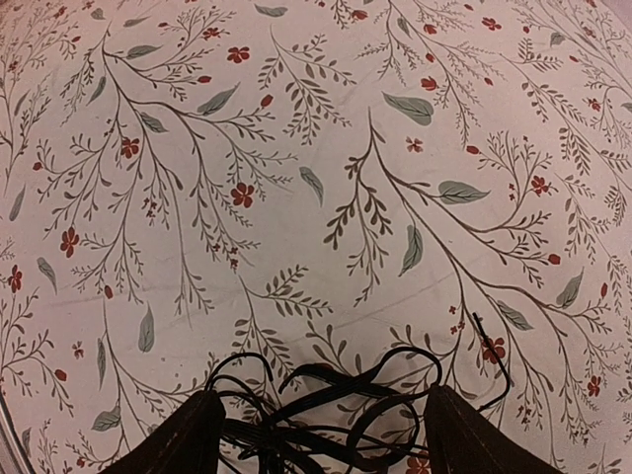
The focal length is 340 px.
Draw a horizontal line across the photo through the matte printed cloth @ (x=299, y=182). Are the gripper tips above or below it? The gripper tips appear below the matte printed cloth @ (x=299, y=182) in the photo.
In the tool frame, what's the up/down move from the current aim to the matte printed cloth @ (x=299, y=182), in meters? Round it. Around 0.04 m up, I think.
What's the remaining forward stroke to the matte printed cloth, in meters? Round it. Still 0.12 m.
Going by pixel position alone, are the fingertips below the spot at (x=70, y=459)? No.
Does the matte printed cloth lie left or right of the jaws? My answer: left.
